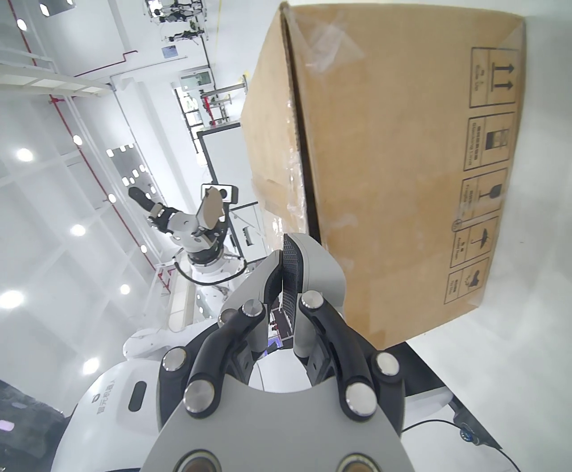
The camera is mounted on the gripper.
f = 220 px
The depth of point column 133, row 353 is 0.57 m.
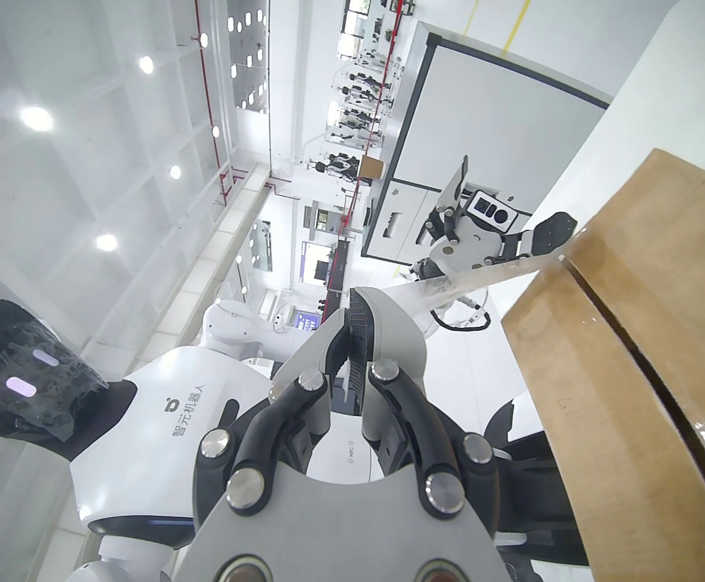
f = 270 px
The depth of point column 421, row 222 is 0.95 m.
